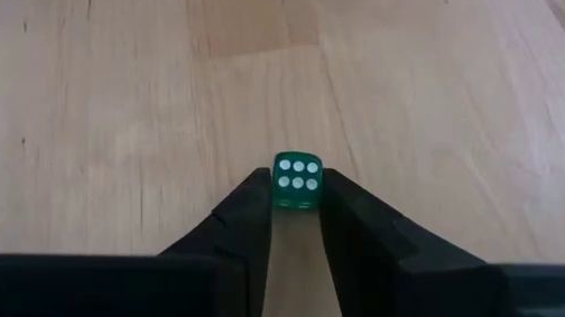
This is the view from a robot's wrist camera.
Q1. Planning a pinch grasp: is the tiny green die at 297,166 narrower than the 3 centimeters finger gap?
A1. yes

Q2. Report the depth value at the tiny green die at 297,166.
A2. approximately 10.0 centimeters

